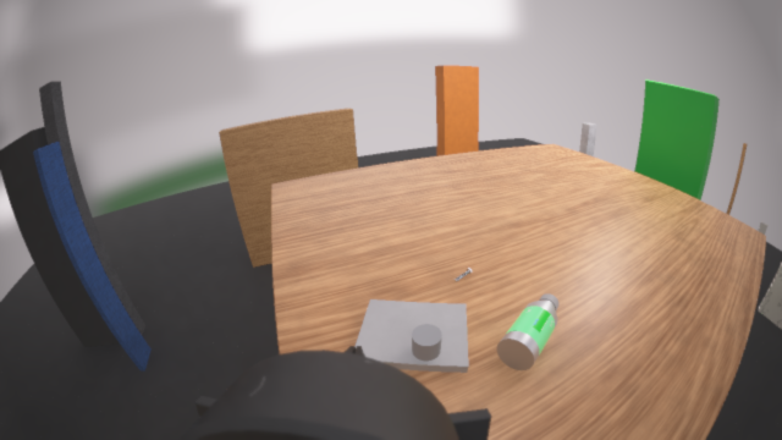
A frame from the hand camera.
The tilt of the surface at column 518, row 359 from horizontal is 90 deg.
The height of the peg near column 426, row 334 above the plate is 2.8 cm.
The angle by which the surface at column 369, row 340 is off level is 0 deg.
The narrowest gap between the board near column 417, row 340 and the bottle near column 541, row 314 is 3.5 cm.
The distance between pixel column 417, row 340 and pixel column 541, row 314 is 15.6 cm.
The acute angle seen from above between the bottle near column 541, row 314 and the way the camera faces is 46 deg.
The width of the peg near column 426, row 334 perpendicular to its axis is 3.5 cm.
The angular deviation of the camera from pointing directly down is 64 deg.
